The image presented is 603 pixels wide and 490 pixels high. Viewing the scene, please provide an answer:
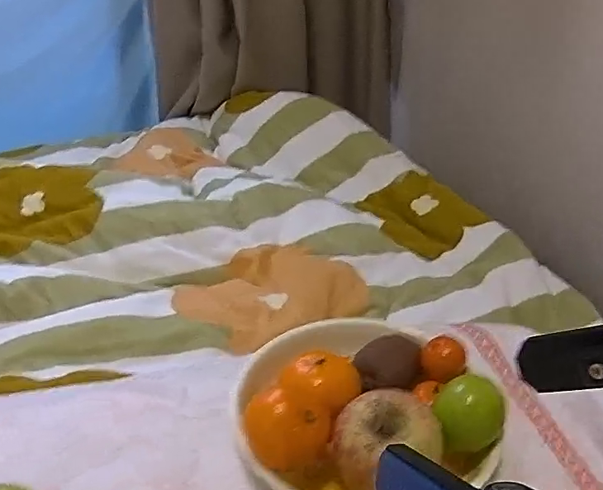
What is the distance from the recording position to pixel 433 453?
0.364 metres

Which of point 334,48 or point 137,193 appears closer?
point 137,193

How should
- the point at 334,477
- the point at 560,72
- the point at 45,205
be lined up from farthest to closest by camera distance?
the point at 560,72 → the point at 45,205 → the point at 334,477

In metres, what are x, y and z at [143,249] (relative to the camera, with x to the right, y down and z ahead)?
(-0.242, 0.006, 0.931)

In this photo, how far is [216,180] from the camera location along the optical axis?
3.788ft

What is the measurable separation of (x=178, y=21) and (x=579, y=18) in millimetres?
851

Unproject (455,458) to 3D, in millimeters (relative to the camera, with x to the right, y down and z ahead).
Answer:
(114, 147, 413)

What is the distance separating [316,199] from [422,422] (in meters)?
0.712

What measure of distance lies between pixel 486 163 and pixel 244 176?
22.48 inches

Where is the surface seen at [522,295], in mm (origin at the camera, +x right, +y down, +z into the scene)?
(322, 65, 852)

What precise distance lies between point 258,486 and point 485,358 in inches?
9.46

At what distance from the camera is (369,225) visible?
1.025 metres

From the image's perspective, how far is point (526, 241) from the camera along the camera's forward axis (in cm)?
128.5

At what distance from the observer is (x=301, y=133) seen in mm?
1262

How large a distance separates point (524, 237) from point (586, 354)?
3.890 feet

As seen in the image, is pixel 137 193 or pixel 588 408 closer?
pixel 588 408

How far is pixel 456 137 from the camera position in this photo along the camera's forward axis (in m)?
1.440

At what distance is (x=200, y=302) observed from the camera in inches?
33.87

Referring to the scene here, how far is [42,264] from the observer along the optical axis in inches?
35.64

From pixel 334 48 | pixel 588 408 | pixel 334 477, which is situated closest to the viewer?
pixel 334 477

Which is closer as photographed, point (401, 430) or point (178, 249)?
point (401, 430)

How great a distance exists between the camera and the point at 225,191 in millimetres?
1078

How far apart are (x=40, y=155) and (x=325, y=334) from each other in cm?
98.2
